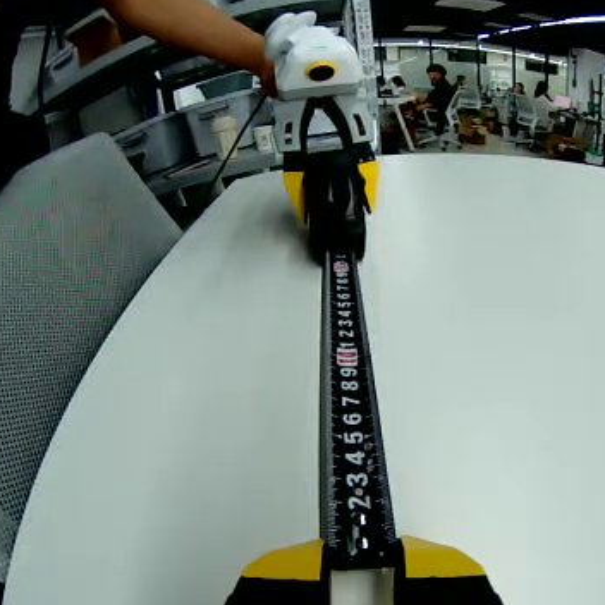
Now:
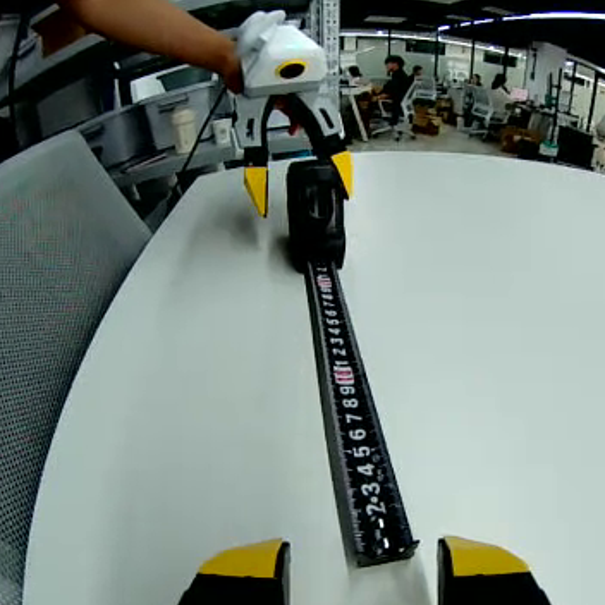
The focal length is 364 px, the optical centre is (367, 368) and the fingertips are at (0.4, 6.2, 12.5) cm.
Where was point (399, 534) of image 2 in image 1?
[382, 535]
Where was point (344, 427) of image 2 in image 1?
[338, 410]
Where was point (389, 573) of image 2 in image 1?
[368, 573]
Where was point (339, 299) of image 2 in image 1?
[354, 285]
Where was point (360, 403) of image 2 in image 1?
[360, 386]
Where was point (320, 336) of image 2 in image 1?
[327, 318]
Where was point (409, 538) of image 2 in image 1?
[392, 540]
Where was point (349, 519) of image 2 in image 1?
[327, 511]
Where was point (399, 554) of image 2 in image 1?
[378, 556]
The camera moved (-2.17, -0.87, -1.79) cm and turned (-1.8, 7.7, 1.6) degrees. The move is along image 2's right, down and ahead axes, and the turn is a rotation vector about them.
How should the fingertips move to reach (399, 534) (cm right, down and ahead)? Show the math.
Match in image 1: (382, 535)
Lens distortion: noticeable, but triangulation still works here
With the camera's turn undone = (382, 535) rotated by (1.8, -7.7, -1.6) degrees = (338, 522)
Shift in x = 338 - 399 = -61 px
Pixels from centre = 338 - 367 = -29 px
Depth = (focal length × move right - pixels from centre × move ahead) / shift = (364 × (-2.17) - (-29) × (-1.79)) / (-61) = (-789.88 - 51.91) / (-61) = -841.79 / (-61) = 13.8 cm
Right of the camera ≈ 1.3 cm
Down from the camera ≈ 6.8 cm
Offset = (right, down, depth) - fingertips = (1.3, 6.8, 13.8) - (0.4, 6.2, 12.5) = (0.9, 0.6, 1.3) cm
Would closing now pinch that exact spot? maybe
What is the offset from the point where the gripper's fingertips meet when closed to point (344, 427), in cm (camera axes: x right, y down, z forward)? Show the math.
Match in image 1: (338, 410)
Lens distortion: small
With the camera's turn undone = (338, 410) rotated by (1.8, -7.7, -1.6) degrees = (289, 401)
Shift in x = 289 - 344 = -55 px
Pixels from centre = 289 - 367 = -78 px
Depth = (focal length × move right - pixels from centre × move ahead) / shift = (364 × (-2.17) - (-78) × (-1.79)) / (-55) = (-789.88 - 139.62) / (-55) = -929.5 / (-55) = 16.9 cm
Right of the camera = (x - centre x) × depth / focal length = (344 - 367) × 16.9 / 364 = -1.1 cm
Down from the camera = (y - centre y) × depth / focal length = (427 - 368) × 16.9 / 364 = 2.7 cm
Offset = (right, down, depth) - fingertips = (-1.1, 2.7, 16.9) - (0.4, 6.2, 12.5) = (-1.5, -3.5, 4.4) cm
Would closing now pinch that exact spot? no
